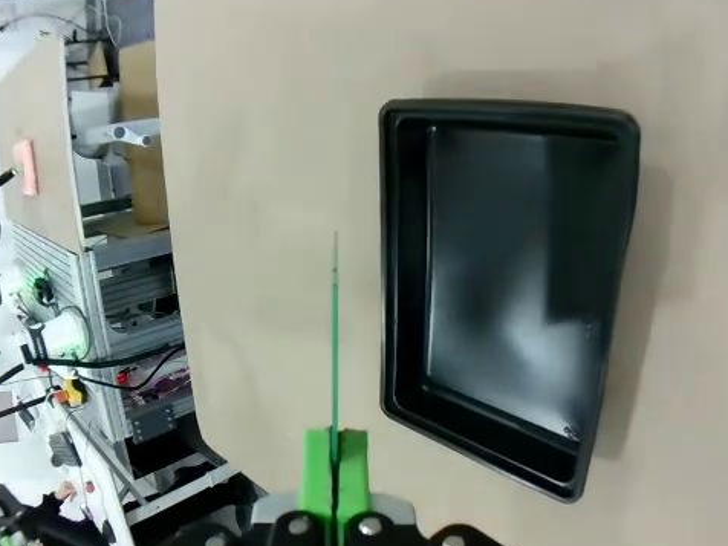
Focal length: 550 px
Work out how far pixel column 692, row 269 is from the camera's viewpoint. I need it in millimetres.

Roughly 215 mm.

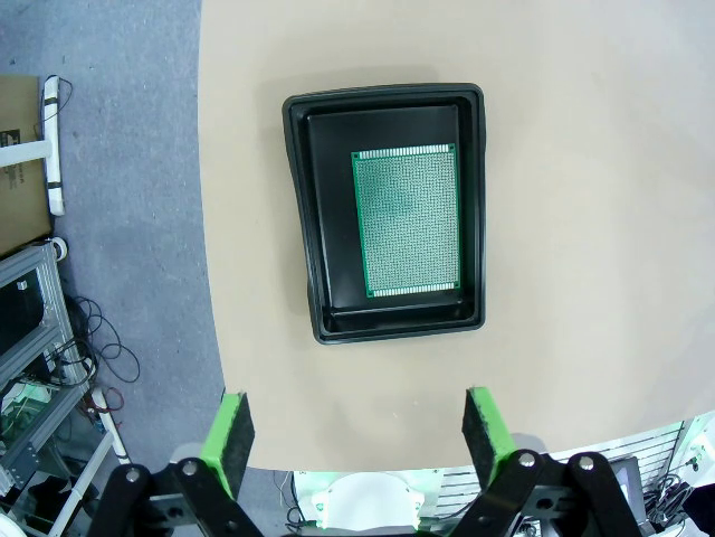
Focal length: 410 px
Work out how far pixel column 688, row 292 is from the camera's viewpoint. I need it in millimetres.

Roughly 347 mm.

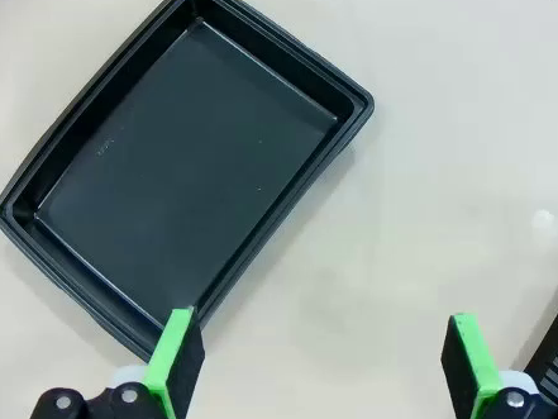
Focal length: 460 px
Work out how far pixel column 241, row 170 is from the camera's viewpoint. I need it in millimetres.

Roughly 267 mm.

